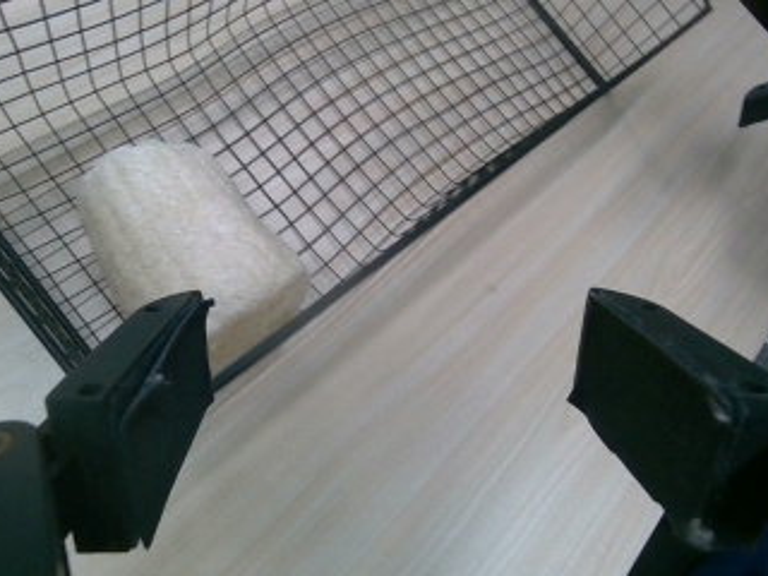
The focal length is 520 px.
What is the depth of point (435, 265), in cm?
27.7
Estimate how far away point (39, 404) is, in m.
0.203
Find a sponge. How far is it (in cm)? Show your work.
Position in the image: (178, 234)
Edge pixels: (100, 158), (259, 341)
Apparent size = √((259 − 100)² + (341 − 158)²) = 242 px
Physical size ≈ 8.4 cm
Depth = focal length × physical size ÷ apparent size = 520 × 8.4 ÷ 242 = 18.0 cm
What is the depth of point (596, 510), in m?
0.266
